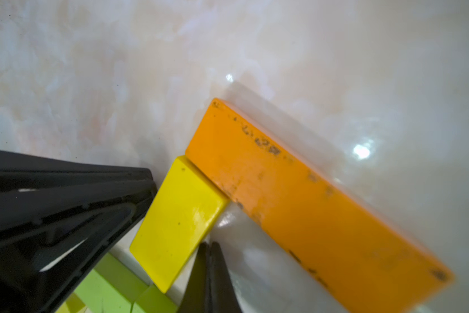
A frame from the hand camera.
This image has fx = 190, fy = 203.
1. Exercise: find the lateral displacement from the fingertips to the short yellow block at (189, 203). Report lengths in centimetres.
Left 1.1 cm
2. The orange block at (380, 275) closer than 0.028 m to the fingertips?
No
